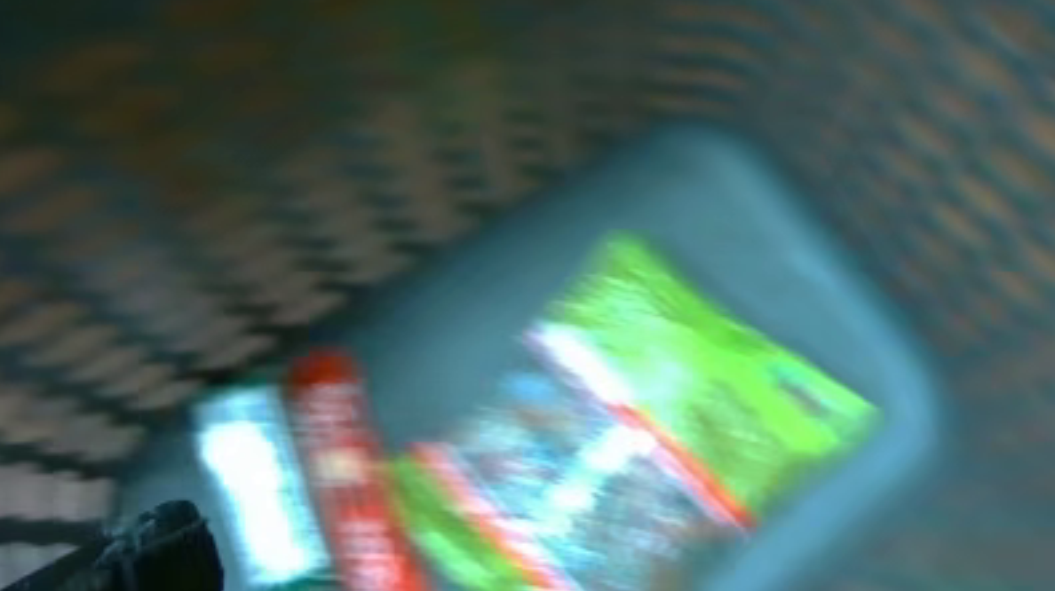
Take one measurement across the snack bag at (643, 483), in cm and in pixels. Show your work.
True size ≈ 12.7 cm
Edges: (514, 368), (723, 554)
Size in the image = √((723 − 514)² + (554 − 368)²) = 280 px
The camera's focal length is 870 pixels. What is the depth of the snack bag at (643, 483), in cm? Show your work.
Depth = focal length × true size ÷ size in the image = 870 × 12.7 ÷ 280 = 39.5 cm
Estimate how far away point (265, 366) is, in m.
0.395
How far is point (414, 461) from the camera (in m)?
0.388
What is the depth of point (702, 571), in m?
0.379
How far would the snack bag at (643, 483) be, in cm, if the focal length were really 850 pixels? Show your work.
Depth = focal length × true size ÷ size in the image = 850 × 12.7 ÷ 280 = 38.6 cm
